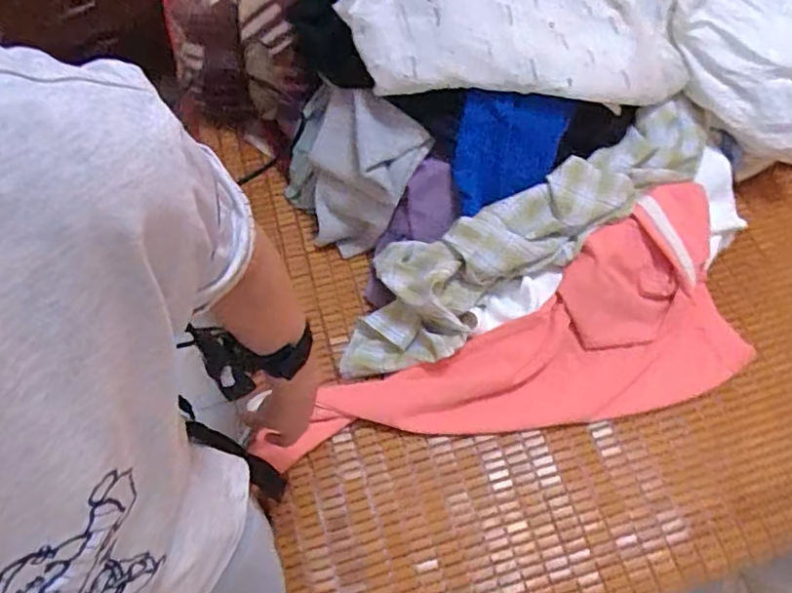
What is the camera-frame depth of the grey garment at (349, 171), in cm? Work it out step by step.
Opposite edges: (394, 107), (318, 245)
Actual span across the line of sight ~ 24.9 cm
Span in the image = sqrt((394 - 318)**2 + (245 - 107)**2) = 158 px
Focal length ~ 610 px
Depth = focal length * actual span / span in the image = 610 * 24.9 / 158 = 96.1 cm
